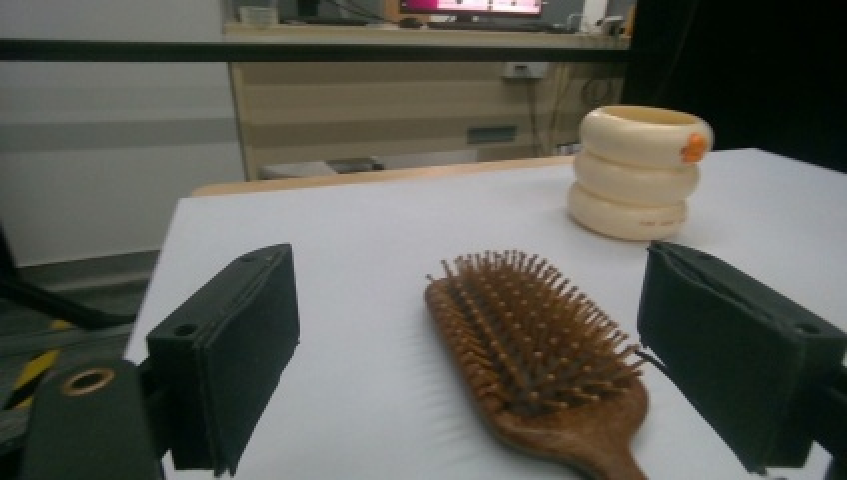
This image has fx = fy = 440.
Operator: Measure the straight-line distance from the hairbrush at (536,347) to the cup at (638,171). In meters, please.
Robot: ~0.213 meters
